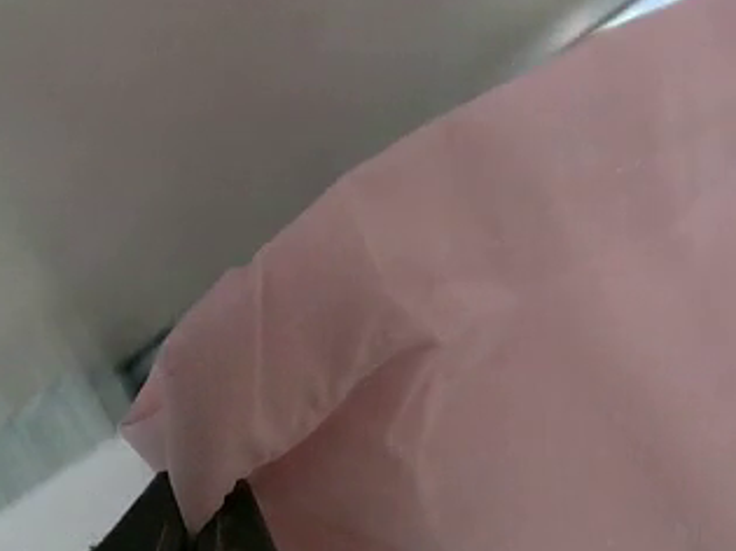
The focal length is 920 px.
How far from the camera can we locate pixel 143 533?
0.11 meters

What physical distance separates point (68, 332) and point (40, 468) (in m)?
0.06

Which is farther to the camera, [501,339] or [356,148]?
[356,148]

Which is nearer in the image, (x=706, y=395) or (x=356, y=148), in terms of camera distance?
(x=706, y=395)

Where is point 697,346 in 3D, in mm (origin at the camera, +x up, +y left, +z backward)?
(-20, -86, -257)

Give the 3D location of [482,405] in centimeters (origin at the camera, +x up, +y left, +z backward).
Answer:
(-3.5, -3.1, -25.3)

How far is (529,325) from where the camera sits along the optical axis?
258 millimetres

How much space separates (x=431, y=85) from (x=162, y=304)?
0.14 m

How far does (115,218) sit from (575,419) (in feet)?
0.56

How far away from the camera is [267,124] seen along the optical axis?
32.4 cm

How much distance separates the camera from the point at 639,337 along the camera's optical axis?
257 millimetres

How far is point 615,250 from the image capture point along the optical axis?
0.26 metres

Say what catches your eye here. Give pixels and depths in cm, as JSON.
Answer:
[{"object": "pink cloth", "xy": [603, 339], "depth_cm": 25.7}]

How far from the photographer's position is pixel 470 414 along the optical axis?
25.2cm

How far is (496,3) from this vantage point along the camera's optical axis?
32.3 centimetres

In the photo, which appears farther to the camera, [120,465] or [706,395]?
[120,465]

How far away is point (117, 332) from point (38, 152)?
121 mm

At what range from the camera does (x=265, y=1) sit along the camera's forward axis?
28.2 cm
